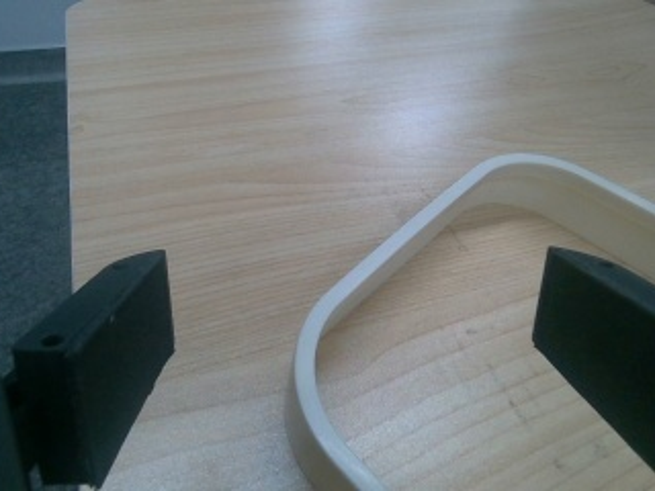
Of the two, the spot at pixel x=60, y=99 and the spot at pixel x=647, y=170, the farther is the spot at pixel x=60, y=99.
The camera is separated from the spot at pixel x=647, y=311 by 7.4 cm.
The spot at pixel x=394, y=174 has a depth from the camera of 24.2 cm.
Between the spot at pixel x=490, y=244 and the spot at pixel x=473, y=134, the object deeper in the scene is the spot at pixel x=473, y=134.
A straight line from the spot at pixel x=647, y=170 to the spot at pixel x=7, y=23 would be 150.0 cm long.
The distance between the lens and the spot at pixel x=7, y=23 is 116.4 cm.
